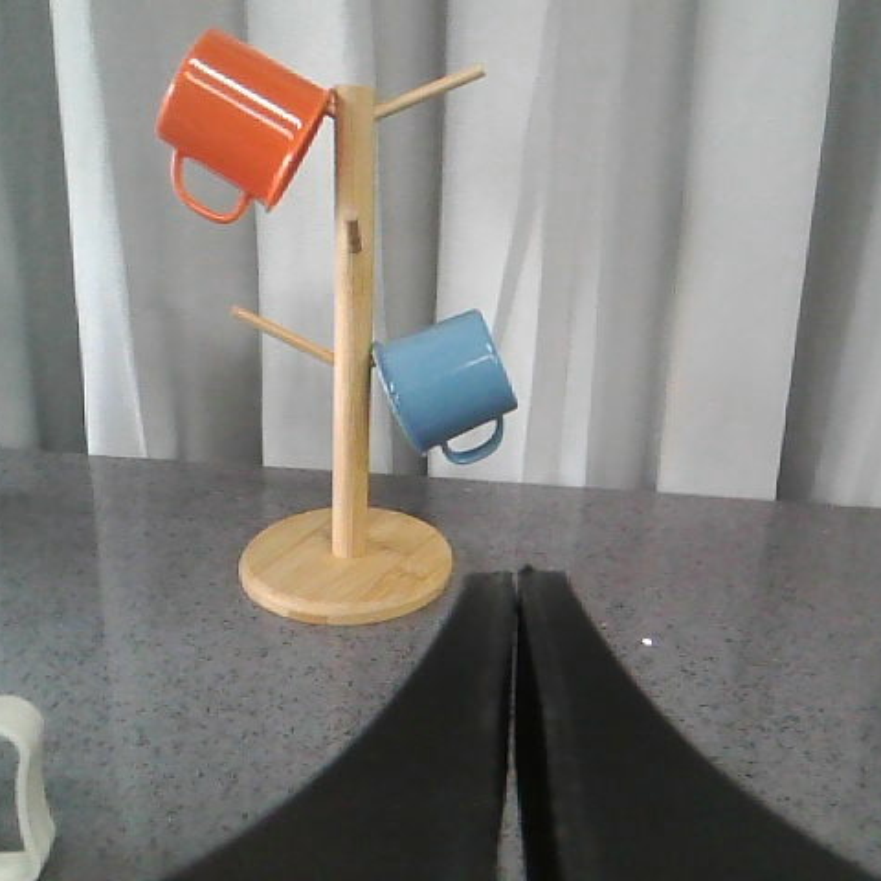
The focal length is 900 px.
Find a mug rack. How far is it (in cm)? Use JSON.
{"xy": [347, 560], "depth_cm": 56.4}
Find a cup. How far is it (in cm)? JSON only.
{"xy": [237, 114], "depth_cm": 44.6}
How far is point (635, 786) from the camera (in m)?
0.068
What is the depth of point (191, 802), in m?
0.388
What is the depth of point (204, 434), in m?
0.739
